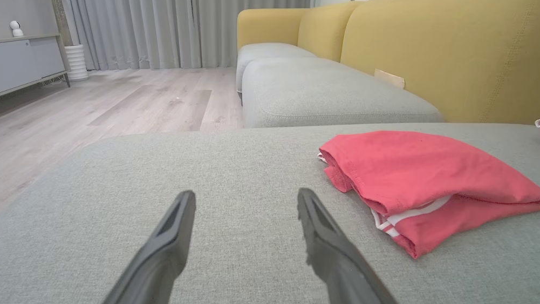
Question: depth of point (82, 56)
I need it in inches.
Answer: Around 112.1 in.

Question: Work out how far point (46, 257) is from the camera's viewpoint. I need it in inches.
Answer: Around 8.6 in.

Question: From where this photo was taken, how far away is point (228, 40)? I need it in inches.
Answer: Around 144.8 in.

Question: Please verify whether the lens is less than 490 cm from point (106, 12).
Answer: Yes.

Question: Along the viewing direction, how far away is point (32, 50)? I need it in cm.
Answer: Around 203.2 cm.

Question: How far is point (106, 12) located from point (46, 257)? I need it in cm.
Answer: Around 412.9 cm.

